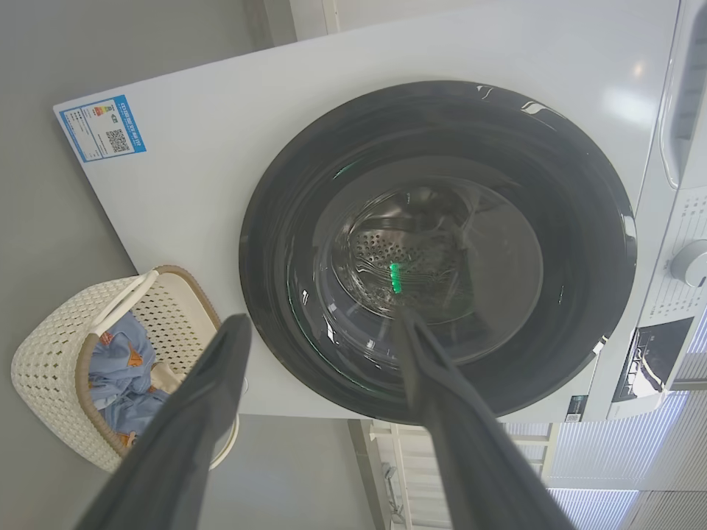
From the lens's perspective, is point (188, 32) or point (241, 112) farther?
point (188, 32)

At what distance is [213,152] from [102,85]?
284 mm

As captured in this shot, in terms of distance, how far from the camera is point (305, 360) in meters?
0.533

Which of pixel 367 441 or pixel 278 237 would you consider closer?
pixel 278 237

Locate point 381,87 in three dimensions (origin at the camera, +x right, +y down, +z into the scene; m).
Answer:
(0.027, -0.178, 0.359)

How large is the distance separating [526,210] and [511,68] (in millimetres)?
154

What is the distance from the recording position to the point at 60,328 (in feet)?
1.254

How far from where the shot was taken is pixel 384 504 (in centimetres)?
187.1

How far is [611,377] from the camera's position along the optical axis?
1.714 ft

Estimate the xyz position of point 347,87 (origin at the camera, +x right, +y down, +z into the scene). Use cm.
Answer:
(-0.6, -18.0, 36.3)

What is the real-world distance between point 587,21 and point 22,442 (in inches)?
27.89

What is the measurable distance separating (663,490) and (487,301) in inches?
83.92

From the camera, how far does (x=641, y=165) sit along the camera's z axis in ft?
1.204

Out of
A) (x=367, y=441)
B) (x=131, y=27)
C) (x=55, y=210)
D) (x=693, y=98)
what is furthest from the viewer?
(x=367, y=441)

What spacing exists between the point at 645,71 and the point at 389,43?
0.230m

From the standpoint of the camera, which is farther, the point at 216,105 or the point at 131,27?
the point at 131,27

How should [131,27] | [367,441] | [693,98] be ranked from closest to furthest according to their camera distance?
1. [693,98]
2. [131,27]
3. [367,441]

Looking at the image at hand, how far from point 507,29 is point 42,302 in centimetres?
58.6

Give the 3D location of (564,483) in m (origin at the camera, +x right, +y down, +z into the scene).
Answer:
(1.047, 1.086, 1.851)

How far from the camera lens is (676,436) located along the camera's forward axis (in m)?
1.621

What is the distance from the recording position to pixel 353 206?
0.442m

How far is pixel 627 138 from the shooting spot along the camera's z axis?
35.5 centimetres

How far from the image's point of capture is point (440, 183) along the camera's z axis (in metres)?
0.429
